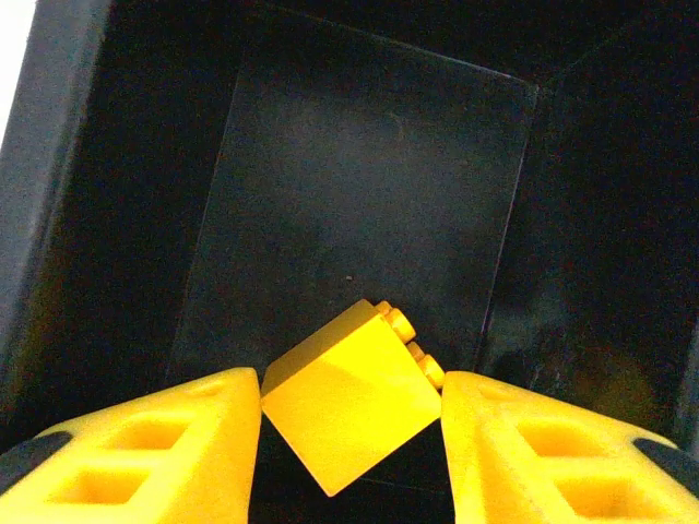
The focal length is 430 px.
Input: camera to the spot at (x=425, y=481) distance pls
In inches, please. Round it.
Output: 6in, roughly.
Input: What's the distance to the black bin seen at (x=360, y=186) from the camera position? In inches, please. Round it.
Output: Its depth is about 5in.
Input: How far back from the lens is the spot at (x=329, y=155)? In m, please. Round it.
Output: That's 0.14m.
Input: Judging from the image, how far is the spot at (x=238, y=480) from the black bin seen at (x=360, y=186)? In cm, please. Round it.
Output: About 9cm, straight-line.
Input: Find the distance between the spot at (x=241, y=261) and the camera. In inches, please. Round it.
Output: It's about 5in away.
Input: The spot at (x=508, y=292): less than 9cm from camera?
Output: no
